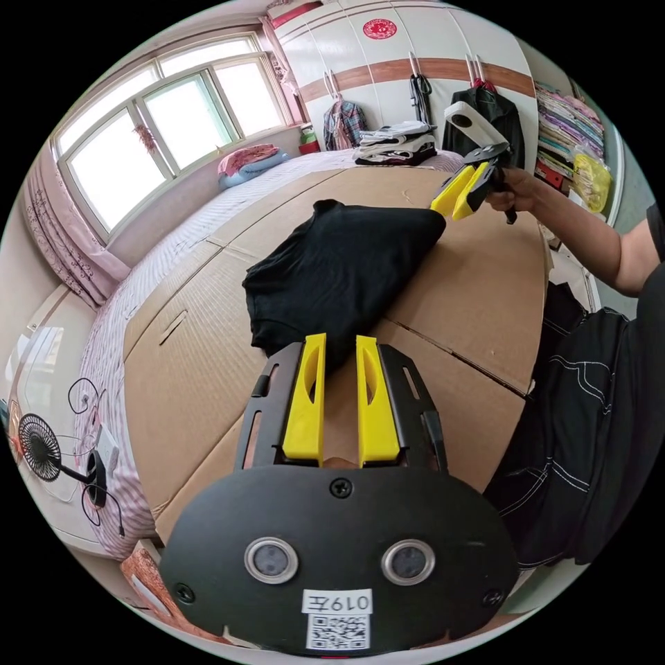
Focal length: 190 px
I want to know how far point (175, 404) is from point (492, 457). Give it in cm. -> 45.0
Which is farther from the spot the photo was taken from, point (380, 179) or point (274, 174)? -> point (274, 174)
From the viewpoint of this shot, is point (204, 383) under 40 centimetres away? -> Yes
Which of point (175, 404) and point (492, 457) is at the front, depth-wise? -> point (492, 457)
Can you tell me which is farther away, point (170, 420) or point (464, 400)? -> point (170, 420)
